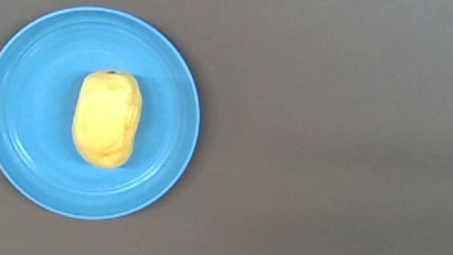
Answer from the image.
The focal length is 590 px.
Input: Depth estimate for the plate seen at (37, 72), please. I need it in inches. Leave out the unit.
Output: 21.6
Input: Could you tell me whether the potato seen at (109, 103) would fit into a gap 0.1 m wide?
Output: Yes
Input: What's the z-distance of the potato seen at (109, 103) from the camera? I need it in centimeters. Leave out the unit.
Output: 51.4
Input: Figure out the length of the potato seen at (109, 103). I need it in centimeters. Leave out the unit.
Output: 8.5
